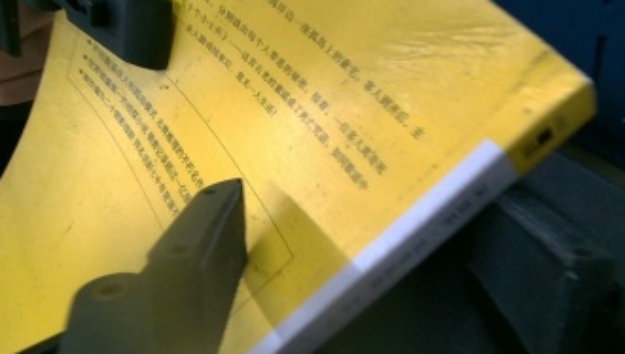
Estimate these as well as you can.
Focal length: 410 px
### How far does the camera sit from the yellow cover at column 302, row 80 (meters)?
The range from the camera to the yellow cover at column 302, row 80 is 0.11 m.

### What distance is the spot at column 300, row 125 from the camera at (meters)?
From where the picture was taken, the spot at column 300, row 125 is about 0.11 m away.

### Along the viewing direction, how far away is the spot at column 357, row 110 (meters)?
The depth at the spot at column 357, row 110 is 0.10 m.

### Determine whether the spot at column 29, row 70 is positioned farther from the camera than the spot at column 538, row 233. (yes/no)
Yes.

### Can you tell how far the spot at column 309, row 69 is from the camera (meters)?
The spot at column 309, row 69 has a depth from the camera of 0.11 m.

